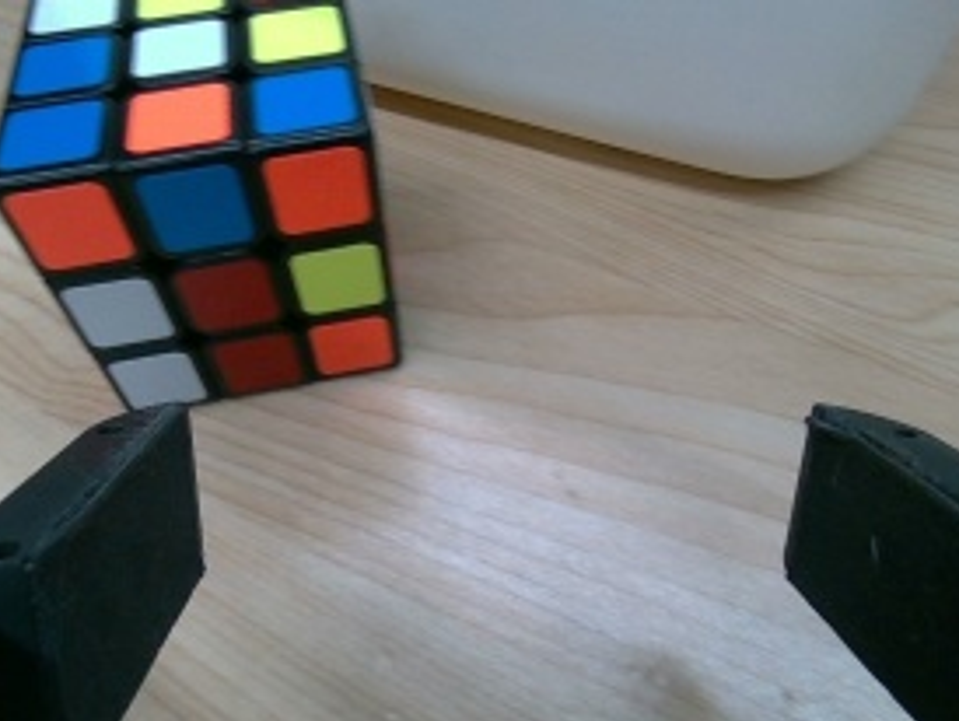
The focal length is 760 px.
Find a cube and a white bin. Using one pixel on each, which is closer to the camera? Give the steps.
Cube: pixel (197, 211), depth: about 11.4 cm
White bin: pixel (673, 68), depth: about 15.7 cm
Depths: 11.4 < 15.7
Answer: cube
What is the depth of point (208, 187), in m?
0.111
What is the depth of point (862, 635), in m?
0.080
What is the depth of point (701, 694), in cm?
11.8
